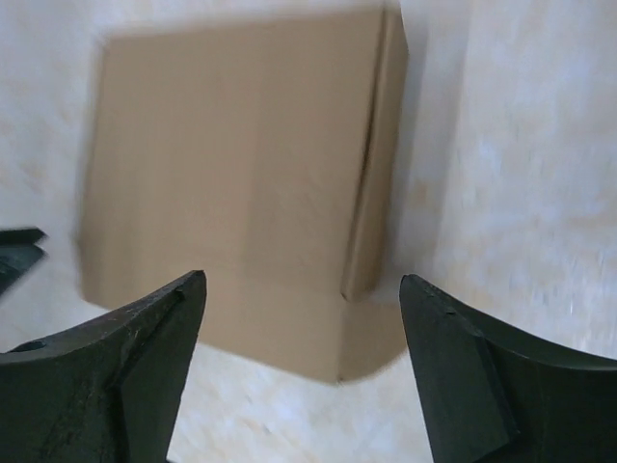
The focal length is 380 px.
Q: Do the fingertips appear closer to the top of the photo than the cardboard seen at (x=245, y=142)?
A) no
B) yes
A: A) no
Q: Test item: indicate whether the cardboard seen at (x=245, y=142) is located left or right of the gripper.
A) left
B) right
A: A) left
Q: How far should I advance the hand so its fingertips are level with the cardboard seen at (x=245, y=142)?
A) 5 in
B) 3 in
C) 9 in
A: A) 5 in
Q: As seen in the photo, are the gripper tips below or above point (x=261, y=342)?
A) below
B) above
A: B) above
